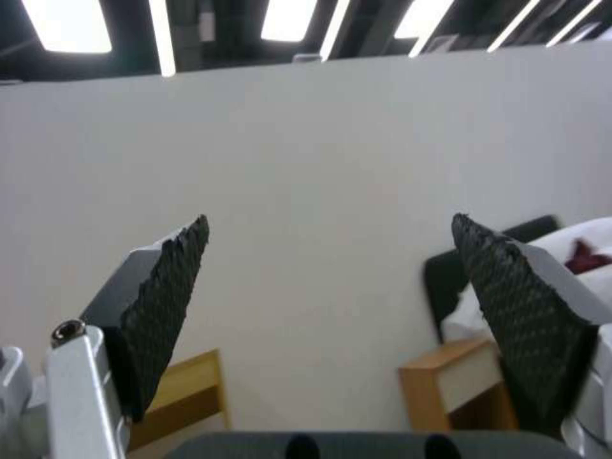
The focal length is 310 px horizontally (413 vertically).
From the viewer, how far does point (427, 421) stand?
1.54 meters

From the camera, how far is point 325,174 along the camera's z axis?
7.137 feet

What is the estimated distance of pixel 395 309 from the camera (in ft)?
6.90

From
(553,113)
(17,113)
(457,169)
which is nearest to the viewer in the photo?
(17,113)

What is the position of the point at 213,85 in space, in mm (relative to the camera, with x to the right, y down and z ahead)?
(-635, -730, 2088)

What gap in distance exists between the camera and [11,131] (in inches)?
67.60

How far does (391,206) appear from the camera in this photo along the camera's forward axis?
2.26 metres

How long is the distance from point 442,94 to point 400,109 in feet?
1.51

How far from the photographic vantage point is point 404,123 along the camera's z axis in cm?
246.1

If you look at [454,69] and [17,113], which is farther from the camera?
[454,69]

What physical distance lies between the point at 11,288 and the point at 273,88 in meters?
1.73

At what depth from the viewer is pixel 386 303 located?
209.1 cm

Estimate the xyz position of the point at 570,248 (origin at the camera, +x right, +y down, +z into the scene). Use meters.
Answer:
(1.441, 0.074, 1.696)

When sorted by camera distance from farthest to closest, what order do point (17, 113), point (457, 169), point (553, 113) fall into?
point (553, 113) > point (457, 169) > point (17, 113)

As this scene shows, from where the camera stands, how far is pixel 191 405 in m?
1.40

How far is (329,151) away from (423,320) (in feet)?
3.61

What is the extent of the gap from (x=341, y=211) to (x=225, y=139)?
85.2cm

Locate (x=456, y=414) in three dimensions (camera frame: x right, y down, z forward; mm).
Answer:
(772, 720, 1611)

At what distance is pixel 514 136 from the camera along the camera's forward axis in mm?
2742

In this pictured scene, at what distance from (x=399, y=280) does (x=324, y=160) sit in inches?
32.10

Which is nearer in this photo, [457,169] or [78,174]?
[78,174]

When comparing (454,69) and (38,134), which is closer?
(38,134)

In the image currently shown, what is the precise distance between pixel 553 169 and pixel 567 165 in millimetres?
201
